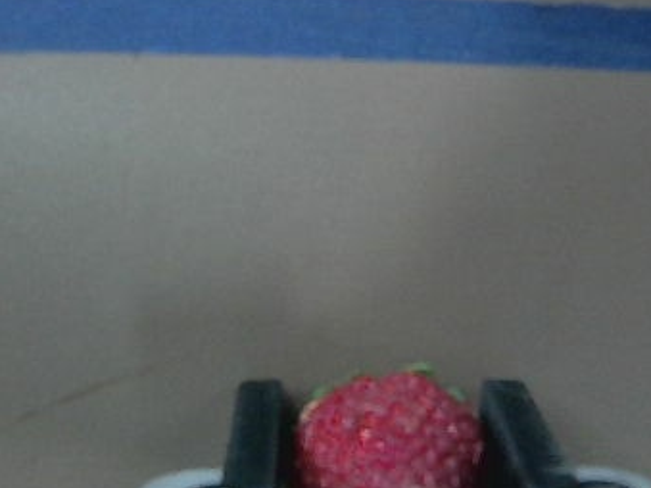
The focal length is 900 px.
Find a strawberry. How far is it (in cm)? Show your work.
Position in the image: (386, 483)
Edges: (295, 465), (479, 473)
Apparent span = √((479 − 295)² + (473 − 465)²) = 184 px
Actual span ≈ 2.8 cm
Distance from the camera = focal length × actual span / apparent span = 900 × 2.8 / 184 = 13.7 cm
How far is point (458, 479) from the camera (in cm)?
13.4
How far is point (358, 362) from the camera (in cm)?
15.2
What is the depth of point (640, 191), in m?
0.147
